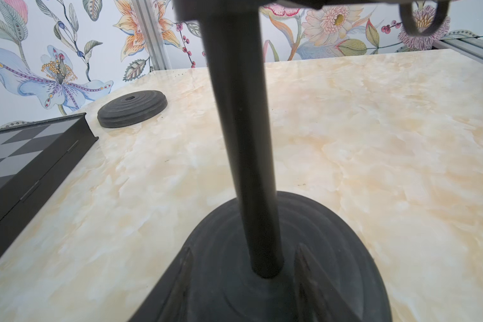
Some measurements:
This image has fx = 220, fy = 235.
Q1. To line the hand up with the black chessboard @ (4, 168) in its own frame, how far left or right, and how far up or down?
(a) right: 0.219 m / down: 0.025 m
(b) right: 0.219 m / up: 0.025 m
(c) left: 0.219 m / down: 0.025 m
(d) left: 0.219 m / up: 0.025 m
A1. (c) left: 0.219 m / down: 0.025 m

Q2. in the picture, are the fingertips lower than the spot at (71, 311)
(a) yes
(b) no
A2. (b) no

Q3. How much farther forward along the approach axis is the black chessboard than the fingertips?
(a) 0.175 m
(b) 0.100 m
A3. (b) 0.100 m

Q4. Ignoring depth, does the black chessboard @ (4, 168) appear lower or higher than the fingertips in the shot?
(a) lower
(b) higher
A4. (b) higher

